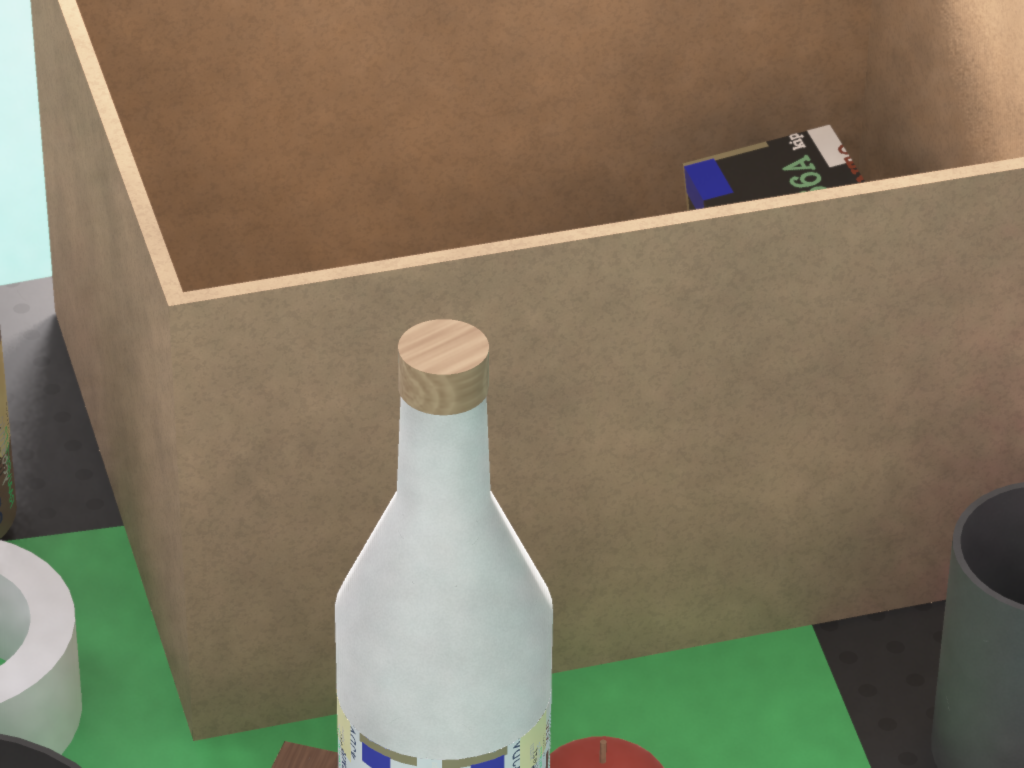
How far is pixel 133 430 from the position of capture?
156.2 centimetres

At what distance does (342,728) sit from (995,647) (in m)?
0.276

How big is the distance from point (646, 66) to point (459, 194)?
10.6 centimetres

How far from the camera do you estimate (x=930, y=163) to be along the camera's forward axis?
1.742m

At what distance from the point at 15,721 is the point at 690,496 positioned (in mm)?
284

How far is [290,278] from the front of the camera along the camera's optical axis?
4.656ft

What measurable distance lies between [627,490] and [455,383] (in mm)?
290

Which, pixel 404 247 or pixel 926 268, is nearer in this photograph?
pixel 926 268

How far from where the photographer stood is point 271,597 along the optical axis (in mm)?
1506

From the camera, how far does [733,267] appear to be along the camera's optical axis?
1470 mm

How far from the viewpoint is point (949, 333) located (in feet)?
4.995

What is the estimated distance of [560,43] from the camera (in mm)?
1748

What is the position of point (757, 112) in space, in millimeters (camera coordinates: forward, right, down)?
(1804, 116, -129)

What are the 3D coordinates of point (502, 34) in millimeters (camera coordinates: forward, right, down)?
(1735, -4, -159)

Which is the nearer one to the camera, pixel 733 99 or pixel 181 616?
pixel 181 616

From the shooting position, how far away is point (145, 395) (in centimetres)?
150.8

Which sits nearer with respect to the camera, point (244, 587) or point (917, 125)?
point (244, 587)
